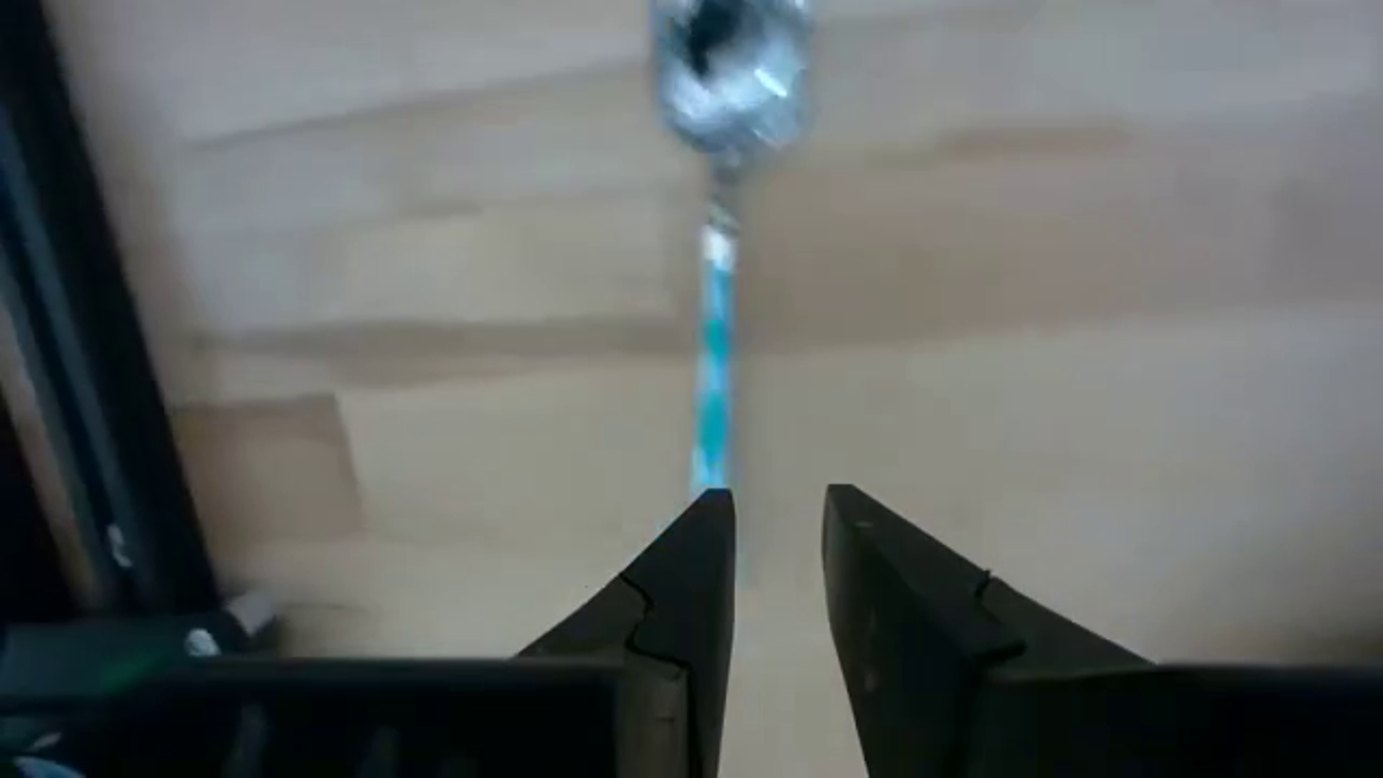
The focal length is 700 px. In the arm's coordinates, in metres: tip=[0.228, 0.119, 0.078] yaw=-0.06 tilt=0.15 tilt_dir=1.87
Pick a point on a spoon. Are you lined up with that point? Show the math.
Spoon: at (709, 325)
Where the gripper would land: (751, 394)
Gap right in the picture ≈ -0.011 m
Gap up in the picture ≈ 0.019 m
Picture right, in the arm's axes = (cos(yaw), sin(yaw)) = (cos(-0.06), sin(-0.06)) = (0.998, -0.060)
Picture up, in the arm's axes = (-sin(yaw), cos(yaw)) = (0.060, 0.998)
Move = gap right × picture right + gap up × picture up = -0.011 × (0.998, -0.060) + 0.019 × (0.060, 0.998) = (-0.010, 0.020) m
New position = tip + move = (0.228, 0.119) + (-0.010, 0.020) = (0.218, 0.139) m
Distance to move = √((-0.010)² + 0.020²) = 0.022 m
Lined up (within 0.02 m)? 0.022 ≥ 0.02, so no
